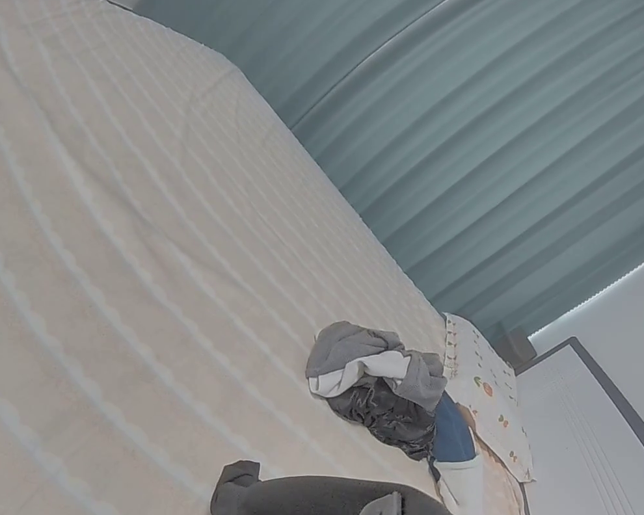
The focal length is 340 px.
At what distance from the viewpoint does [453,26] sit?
1486 mm

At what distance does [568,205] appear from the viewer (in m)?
1.428

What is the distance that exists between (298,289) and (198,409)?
358 mm

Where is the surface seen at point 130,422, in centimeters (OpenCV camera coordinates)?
(-19.0, 14.5, 28.5)

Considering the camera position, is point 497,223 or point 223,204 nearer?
point 223,204

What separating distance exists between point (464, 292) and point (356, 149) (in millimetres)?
951

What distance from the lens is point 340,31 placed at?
1.686m

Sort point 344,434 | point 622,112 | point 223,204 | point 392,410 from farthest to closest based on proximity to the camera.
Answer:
point 622,112, point 223,204, point 392,410, point 344,434

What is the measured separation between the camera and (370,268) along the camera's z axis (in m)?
1.117

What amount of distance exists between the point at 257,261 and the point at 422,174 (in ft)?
4.178

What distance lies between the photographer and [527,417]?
3.311ft

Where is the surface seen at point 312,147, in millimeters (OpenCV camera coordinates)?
(-62, -591, 1847)

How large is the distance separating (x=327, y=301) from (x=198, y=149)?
1.450 feet

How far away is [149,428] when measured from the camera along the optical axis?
294 millimetres

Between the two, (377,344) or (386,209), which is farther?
(386,209)

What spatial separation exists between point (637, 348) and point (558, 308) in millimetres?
676

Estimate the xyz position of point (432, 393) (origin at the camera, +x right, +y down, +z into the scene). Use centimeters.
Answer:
(18.2, 22.6, 51.5)

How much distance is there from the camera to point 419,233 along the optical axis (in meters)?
1.723

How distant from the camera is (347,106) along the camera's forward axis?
5.728 feet

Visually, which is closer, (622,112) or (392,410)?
(392,410)

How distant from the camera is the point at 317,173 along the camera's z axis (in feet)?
4.602

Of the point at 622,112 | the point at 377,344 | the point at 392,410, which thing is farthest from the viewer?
the point at 622,112

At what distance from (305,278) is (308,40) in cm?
159.5
